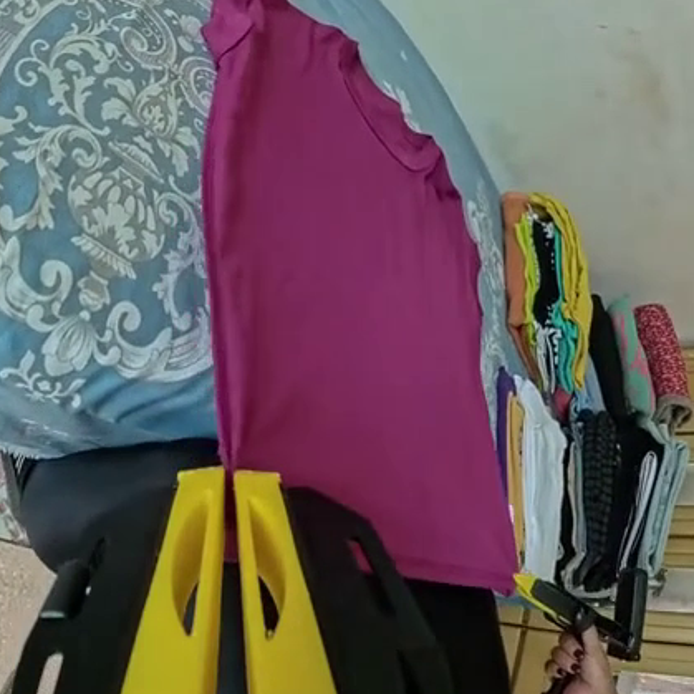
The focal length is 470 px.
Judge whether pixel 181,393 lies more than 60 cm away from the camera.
no
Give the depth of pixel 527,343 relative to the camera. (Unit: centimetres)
118.5 cm
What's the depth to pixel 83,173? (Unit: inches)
11.0 in
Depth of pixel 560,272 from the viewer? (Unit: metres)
1.149 m
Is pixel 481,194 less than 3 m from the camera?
yes
